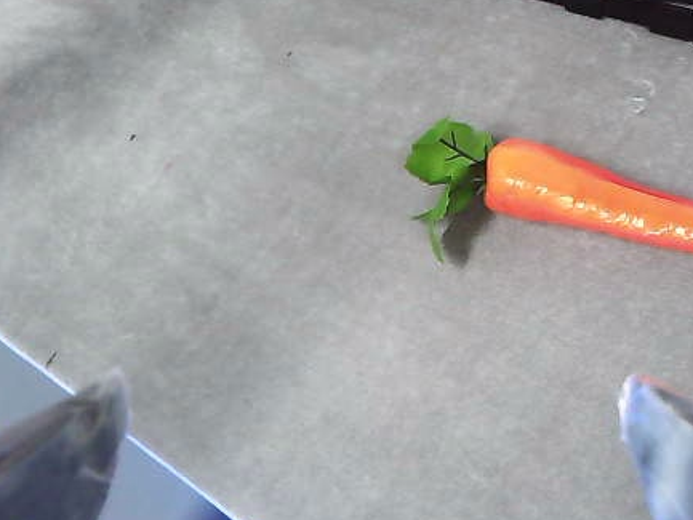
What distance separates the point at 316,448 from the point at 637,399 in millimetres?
263

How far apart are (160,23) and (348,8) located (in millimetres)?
148

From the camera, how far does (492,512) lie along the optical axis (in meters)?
0.331

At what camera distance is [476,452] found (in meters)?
0.345

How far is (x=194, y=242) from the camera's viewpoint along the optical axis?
17.59 inches

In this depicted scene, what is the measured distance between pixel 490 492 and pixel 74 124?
0.382 metres

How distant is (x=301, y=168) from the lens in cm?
44.6

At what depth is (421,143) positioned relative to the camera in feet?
1.276

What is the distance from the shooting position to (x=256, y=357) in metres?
0.402

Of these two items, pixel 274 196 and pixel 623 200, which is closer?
pixel 623 200

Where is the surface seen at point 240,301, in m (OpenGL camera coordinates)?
(-0.061, -0.024, -0.420)

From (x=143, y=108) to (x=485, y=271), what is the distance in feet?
0.901

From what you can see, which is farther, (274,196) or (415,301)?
(274,196)

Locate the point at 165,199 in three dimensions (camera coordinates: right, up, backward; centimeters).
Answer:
(-11.6, 3.9, -46.9)

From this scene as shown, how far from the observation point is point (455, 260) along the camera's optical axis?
0.390 metres

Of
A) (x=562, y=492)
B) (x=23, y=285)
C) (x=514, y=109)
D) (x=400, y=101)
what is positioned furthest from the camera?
(x=23, y=285)

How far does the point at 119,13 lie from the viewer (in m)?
0.563
